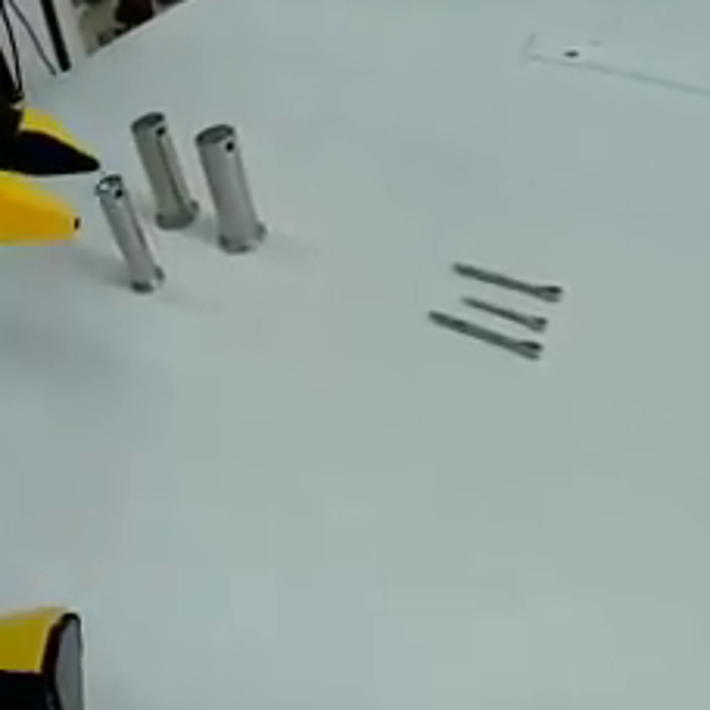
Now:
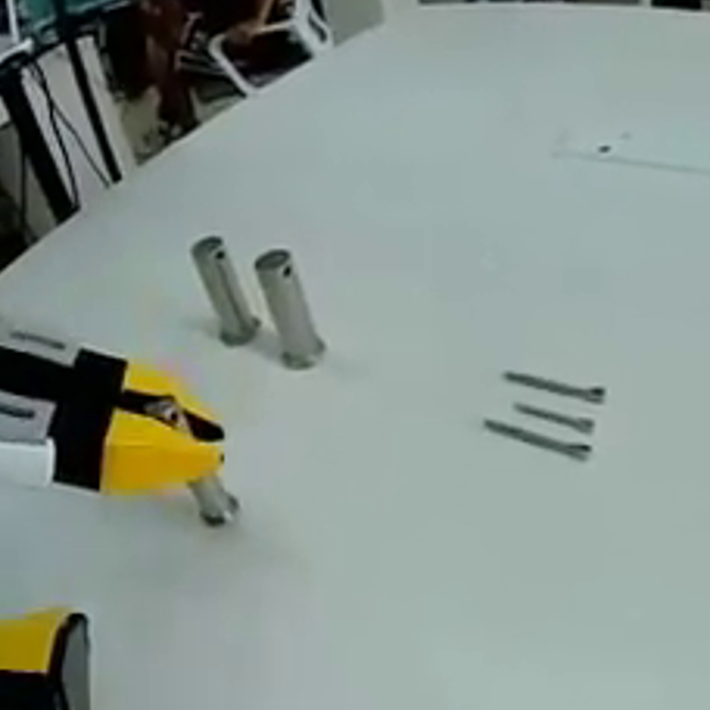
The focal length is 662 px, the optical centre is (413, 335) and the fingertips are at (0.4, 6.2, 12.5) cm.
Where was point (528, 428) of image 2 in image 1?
[476, 323]
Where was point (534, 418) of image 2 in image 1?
[483, 313]
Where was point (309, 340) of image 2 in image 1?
[249, 224]
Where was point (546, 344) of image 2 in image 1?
[500, 238]
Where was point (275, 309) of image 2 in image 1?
[215, 189]
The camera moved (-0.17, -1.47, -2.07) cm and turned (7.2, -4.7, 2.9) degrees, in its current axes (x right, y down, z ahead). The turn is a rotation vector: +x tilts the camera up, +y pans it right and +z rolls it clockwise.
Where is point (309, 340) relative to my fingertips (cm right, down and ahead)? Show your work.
In image 1: (249, 224)
Lens distortion: too large to triangulate
Depth by eye ≈ 36.2 cm
Right of the camera = (x - centre x) × depth / focal length = (309 - 413) × 36.2 / 662 = -5.7 cm
Down from the camera = (y - centre y) × depth / focal length = (340 - 335) × 36.2 / 662 = 0.3 cm
From the fingertips = (right, down, depth) - fingertips = (-5.7, 0.3, 36.2) - (0.4, 6.2, 12.5) = (-6.1, -5.9, 23.7) cm
Would closing now pinch that exact spot? no
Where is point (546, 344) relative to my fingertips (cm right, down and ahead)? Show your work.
In image 1: (500, 238)
Lens distortion: small
With the camera's turn undone = (500, 238) rotated by (-7.2, 4.7, -2.9) degrees = (552, 315)
Parallax in y = 315 - 344 = -29 px
Pixels from centre = 315 - 335 = -20 px
Depth = (focal length × move down - pixels from centre × move ahead) / parallax = (662 × (-1.47) - (-20) × (-2.07)) / (-29) = (-973.14 - 41.4) / (-29) = -1014.54 / (-29) = 35.0 cm
Right of the camera = (x - centre x) × depth / focal length = (546 - 413) × 35.0 / 662 = 7.0 cm
Down from the camera = (y - centre y) × depth / focal length = (344 - 335) × 35.0 / 662 = 0.5 cm
From the fingertips = (right, down, depth) - fingertips = (7.0, 0.5, 35.0) - (0.4, 6.2, 12.5) = (6.6, -5.7, 22.5) cm
Would closing now pinch that exact spot? no
